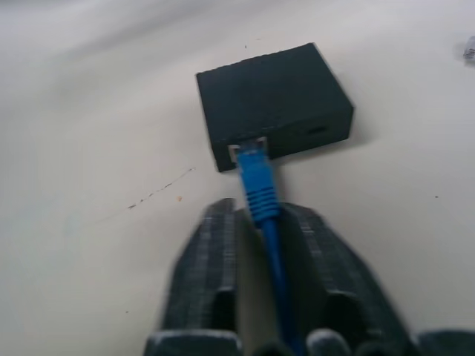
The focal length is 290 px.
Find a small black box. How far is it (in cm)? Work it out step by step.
Pixel: (284, 96)
Endpoints: (206, 122), (341, 88)
Span in pixels = √((341 − 206)² + (122 − 88)²) = 139 px
Physical span ≈ 5.2 cm
Distance = focal length × physical span ÷ span in pixels = 290 × 5.2 ÷ 139 = 10.8 cm
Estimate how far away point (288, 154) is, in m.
0.119
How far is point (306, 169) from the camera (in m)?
0.115
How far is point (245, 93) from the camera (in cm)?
11.1
